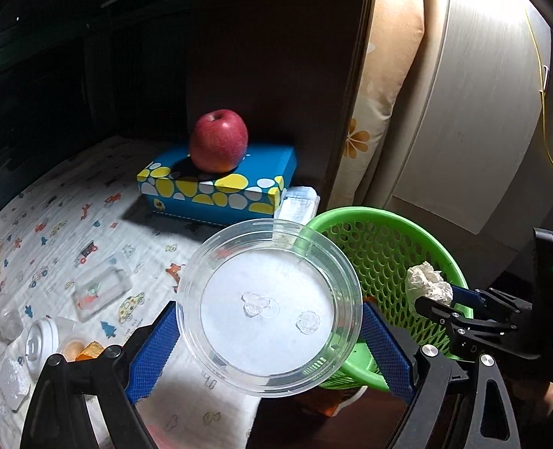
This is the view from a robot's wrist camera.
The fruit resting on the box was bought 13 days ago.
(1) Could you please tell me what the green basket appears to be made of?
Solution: The green basket appears to be made of plastic.
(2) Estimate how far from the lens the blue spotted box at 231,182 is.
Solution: The photo places the blue spotted box at 231,182 at a depth of 30.3 centimeters.
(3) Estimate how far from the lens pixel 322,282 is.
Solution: From the lens, pixel 322,282 is about 12.4 centimeters away.
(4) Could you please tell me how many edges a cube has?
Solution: A cube has twelve edges.
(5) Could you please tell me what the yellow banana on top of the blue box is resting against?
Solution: Actually, the fruit on top of the blue box is a red apple, not a yellow banana.
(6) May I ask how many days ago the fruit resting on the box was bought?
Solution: 13 days ago.
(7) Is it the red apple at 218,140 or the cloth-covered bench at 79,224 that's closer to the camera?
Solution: From the camera's viewpoint, the closer of the red apple at 218,140 and the cloth-covered bench at 79,224 is the red apple.
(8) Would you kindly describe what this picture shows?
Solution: A robotic gripper's view shows a clear round container in front of its jaws, with a fruit on a decorated box, a perforated basket and a cloth-covered surface strewn with small items, while another black gripper on the right holds a crumpled whitish object.
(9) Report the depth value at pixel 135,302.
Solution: The distance from the camera to pixel 135,302 is 25.1 centimeters.
